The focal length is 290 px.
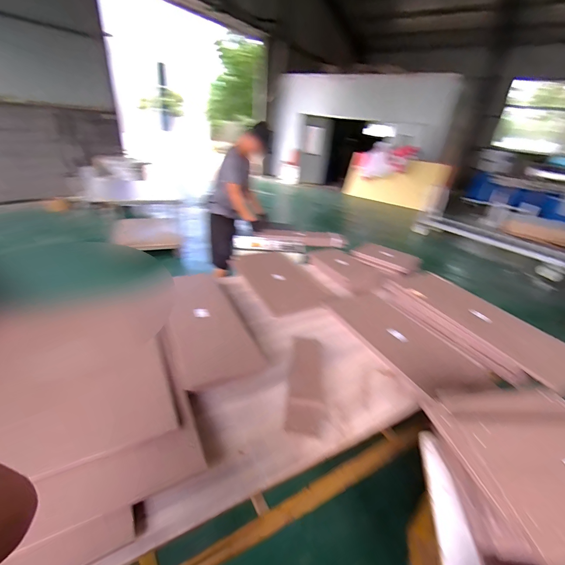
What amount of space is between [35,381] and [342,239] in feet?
6.959

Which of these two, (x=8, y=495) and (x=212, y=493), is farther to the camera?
(x=212, y=493)

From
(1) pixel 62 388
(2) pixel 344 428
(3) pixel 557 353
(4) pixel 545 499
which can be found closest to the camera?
(4) pixel 545 499

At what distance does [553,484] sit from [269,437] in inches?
27.01

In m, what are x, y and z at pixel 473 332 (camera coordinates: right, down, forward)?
(0.927, 0.243, 1.432)

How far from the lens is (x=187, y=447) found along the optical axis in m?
0.814

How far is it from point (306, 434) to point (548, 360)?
104.5 centimetres

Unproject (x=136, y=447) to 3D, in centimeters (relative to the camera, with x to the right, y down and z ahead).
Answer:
(-38.6, 43.6, 78.1)

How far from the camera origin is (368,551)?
1217 mm

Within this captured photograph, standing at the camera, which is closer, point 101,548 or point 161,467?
point 101,548

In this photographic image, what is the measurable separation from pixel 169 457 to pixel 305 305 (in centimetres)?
104.4

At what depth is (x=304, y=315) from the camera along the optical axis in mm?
1503

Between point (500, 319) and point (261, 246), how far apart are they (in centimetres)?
152.9

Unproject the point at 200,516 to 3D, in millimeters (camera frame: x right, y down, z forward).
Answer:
(-198, 562, 707)

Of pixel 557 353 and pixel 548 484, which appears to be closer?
pixel 548 484

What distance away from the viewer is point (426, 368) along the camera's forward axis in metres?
1.458

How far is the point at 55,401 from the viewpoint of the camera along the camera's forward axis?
1491 mm

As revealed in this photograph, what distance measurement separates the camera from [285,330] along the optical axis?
1.383m

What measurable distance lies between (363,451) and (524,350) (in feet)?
2.674

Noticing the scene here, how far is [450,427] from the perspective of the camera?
0.767 metres

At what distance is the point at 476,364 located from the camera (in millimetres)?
1344

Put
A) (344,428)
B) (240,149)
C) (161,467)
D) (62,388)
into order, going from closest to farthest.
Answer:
1. (161,467)
2. (344,428)
3. (62,388)
4. (240,149)

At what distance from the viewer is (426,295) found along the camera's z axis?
1.660m
